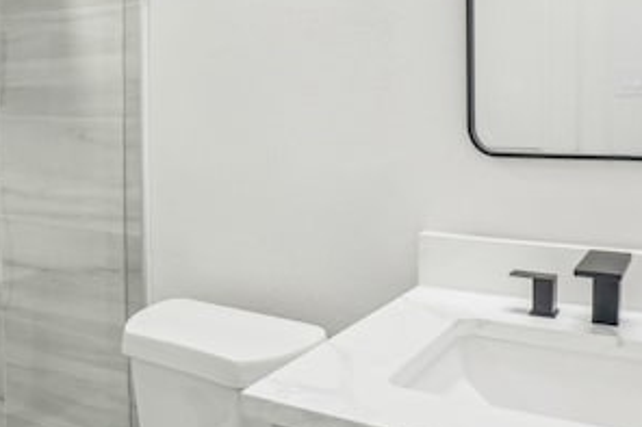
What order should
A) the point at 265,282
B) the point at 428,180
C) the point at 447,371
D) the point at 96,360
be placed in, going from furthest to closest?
the point at 96,360 → the point at 265,282 → the point at 428,180 → the point at 447,371

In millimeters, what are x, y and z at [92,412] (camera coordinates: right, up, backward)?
(-590, -513, -1928)

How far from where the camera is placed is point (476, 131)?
1.26 meters

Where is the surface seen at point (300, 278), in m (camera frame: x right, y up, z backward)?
(-0.04, -0.14, -1.54)

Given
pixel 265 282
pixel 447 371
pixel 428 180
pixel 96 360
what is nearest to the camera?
pixel 447 371

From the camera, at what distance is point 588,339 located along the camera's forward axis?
1.04m

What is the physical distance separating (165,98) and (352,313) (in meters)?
0.72

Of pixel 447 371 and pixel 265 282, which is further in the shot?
pixel 265 282

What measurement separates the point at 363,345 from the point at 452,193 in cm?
40

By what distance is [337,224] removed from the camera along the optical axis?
1469mm

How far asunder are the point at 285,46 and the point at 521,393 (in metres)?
0.88

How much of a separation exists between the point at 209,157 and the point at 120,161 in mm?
284

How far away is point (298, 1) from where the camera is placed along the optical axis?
1.45 meters

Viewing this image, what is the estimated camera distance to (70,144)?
1846 millimetres

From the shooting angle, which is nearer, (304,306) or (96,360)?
(304,306)

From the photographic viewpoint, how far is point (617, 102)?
3.63ft

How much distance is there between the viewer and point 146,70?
173cm

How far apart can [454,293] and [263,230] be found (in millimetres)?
508

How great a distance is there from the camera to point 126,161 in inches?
70.1

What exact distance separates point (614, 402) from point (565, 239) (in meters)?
0.30

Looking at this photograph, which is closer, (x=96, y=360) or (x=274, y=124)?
(x=274, y=124)

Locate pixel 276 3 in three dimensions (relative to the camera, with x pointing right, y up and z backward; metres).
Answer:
(-0.10, 0.49, -1.48)

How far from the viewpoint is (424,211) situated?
1.35m
